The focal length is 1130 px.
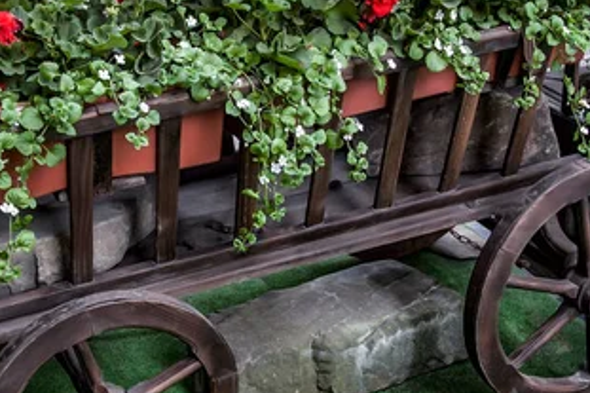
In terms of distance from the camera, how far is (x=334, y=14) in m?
2.35

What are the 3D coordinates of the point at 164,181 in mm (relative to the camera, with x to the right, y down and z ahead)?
(-261, -30, 2251)

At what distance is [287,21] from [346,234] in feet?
1.70

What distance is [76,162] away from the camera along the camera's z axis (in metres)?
2.12

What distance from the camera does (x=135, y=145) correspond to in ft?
6.95

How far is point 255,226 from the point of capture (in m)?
2.36

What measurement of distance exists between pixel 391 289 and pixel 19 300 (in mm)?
1160

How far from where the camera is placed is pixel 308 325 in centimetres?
291

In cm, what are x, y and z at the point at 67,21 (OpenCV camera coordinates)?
(-45, -34, 220)

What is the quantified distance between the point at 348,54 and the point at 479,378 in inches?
46.0

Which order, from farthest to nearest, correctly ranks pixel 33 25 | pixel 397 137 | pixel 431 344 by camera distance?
1. pixel 431 344
2. pixel 397 137
3. pixel 33 25

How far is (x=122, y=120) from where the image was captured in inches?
81.2

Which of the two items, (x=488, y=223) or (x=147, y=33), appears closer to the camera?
(x=147, y=33)

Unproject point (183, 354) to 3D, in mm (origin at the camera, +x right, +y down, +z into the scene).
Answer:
(-305, 429, 3077)

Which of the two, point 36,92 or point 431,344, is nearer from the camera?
point 36,92

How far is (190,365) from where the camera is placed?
95.2 inches

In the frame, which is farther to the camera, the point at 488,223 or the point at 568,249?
the point at 488,223

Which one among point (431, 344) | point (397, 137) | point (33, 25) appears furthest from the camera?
point (431, 344)

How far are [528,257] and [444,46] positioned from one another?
0.88 metres

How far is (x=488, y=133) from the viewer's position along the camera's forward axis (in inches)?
108

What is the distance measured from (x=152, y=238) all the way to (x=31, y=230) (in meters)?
0.29

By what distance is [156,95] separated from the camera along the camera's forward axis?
2154 mm

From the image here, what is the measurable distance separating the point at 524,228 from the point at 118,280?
3.13 ft
